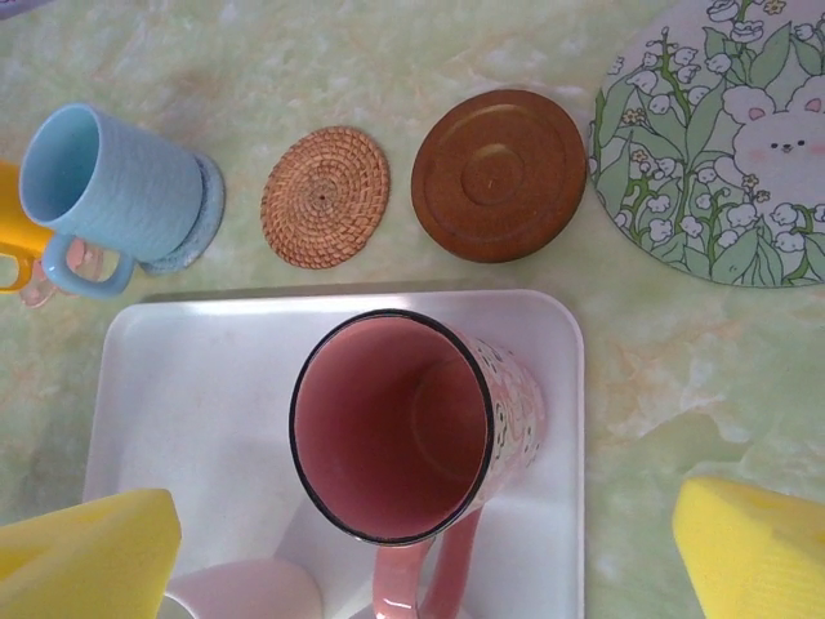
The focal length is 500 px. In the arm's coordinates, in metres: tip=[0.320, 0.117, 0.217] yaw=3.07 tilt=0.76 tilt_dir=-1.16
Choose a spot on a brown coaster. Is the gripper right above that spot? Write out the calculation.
Brown coaster: pixel (328, 187)
Spot straight below the gripper: (574, 450)
Error right in the image ≈ -0.155 m
Error up in the image ≈ 0.184 m
Image right, in the arm's axes = (cos(yaw), sin(yaw)) = (cos(3.07), sin(3.07)) = (-0.997, 0.072)
Image up, in the arm's axes = (-sin(yaw), cos(yaw)) = (-0.072, -0.997)
Move = error right × image right + error up × image up = -0.155 × (-0.997, 0.072) + 0.184 × (-0.072, -0.997) = (0.141, -0.195) m
Goal = tip + move = (0.320, 0.117) + (0.141, -0.195) = (0.461, -0.078) m
Distance to move = √(0.141² + (-0.195)²) = 0.241 m
Lined up (within 0.02 m)? 0.241 ≥ 0.02, so no
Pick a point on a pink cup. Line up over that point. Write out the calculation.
Pink cup: pixel (417, 418)
Spot straight below the gripper: (574, 450)
Error right in the image ≈ -0.088 m
Error up in the image ≈ 0.020 m
Image right, in the arm's axes = (cos(yaw), sin(yaw)) = (cos(3.07), sin(3.07)) = (-0.997, 0.072)
Image up, in the arm's axes = (-sin(yaw), cos(yaw)) = (-0.072, -0.997)
Move = error right × image right + error up × image up = -0.088 × (-0.997, 0.072) + 0.020 × (-0.072, -0.997) = (0.086, -0.026) m
Goal = tip + move = (0.320, 0.117) + (0.086, -0.026) = (0.406, 0.091) m
Distance to move = √(0.086² + (-0.026)²) = 0.090 m
Lined up already (within 0.02 m)? 0.090 ≥ 0.02, so no
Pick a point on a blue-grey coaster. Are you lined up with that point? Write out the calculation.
Blue-grey coaster: pixel (210, 218)
Spot straight below the gripper: (574, 450)
Error right in the image ≈ -0.265 m
Error up in the image ≈ 0.181 m
Image right, in the arm's axes = (cos(yaw), sin(yaw)) = (cos(3.07), sin(3.07)) = (-0.997, 0.072)
Image up, in the arm's axes = (-sin(yaw), cos(yaw)) = (-0.072, -0.997)
Move = error right × image right + error up × image up = -0.265 × (-0.997, 0.072) + 0.181 × (-0.072, -0.997) = (0.251, -0.200) m
Goal = tip + move = (0.320, 0.117) + (0.251, -0.200) = (0.571, -0.083) m
Distance to move = √(0.251² + (-0.200)²) = 0.321 m
Lined up (within 0.02 m)? 0.321 ≥ 0.02, so no
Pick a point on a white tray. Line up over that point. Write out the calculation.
White tray: pixel (199, 374)
Spot straight below the gripper: (574, 450)
Error right in the image ≈ -0.273 m
Error up in the image ≈ 0.057 m
Image right, in the arm's axes = (cos(yaw), sin(yaw)) = (cos(3.07), sin(3.07)) = (-0.997, 0.072)
Image up, in the arm's axes = (-sin(yaw), cos(yaw)) = (-0.072, -0.997)
Move = error right × image right + error up × image up = -0.273 × (-0.997, 0.072) + 0.057 × (-0.072, -0.997) = (0.268, -0.076) m
Goal = tip + move = (0.320, 0.117) + (0.268, -0.076) = (0.588, 0.041) m
Distance to move = √(0.268² + (-0.076)²) = 0.279 m
Lined up already (within 0.02 m)? 0.279 ≥ 0.02, so no
